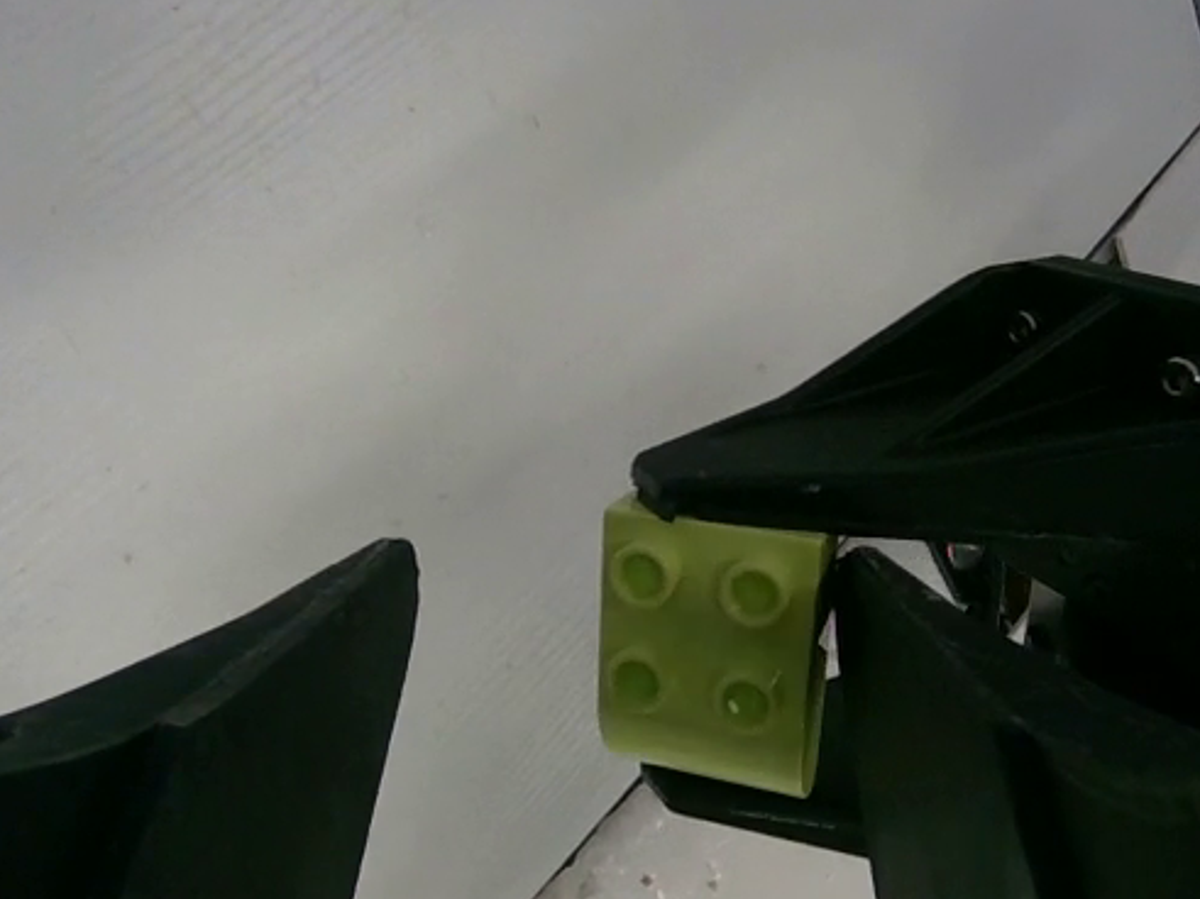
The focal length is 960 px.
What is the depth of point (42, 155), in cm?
23.6
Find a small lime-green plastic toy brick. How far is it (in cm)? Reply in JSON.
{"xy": [712, 641], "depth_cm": 13.5}
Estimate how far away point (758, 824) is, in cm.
15.2
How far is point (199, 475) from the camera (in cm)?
26.8
